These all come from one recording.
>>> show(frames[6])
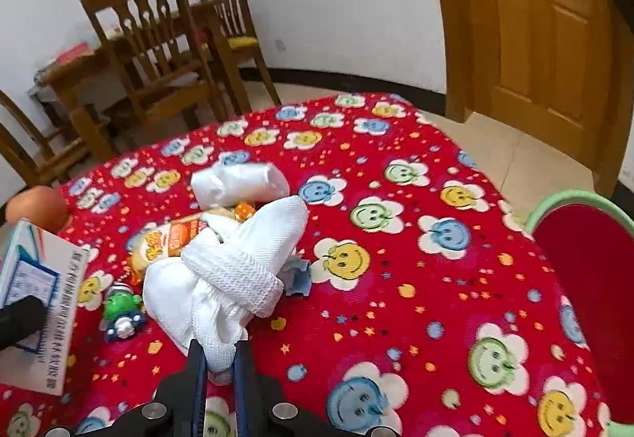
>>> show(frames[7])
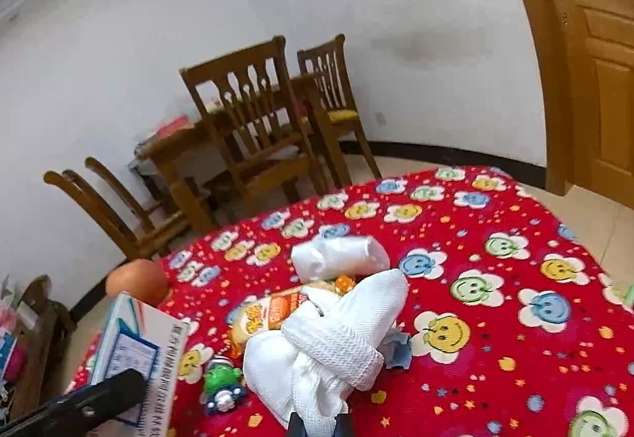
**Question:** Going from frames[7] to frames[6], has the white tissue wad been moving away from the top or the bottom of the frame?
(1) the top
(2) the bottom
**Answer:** 2

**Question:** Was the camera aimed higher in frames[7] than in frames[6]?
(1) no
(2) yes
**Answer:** 2

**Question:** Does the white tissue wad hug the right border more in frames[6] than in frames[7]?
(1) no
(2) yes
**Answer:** 1

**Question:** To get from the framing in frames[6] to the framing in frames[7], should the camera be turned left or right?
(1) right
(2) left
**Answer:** 2

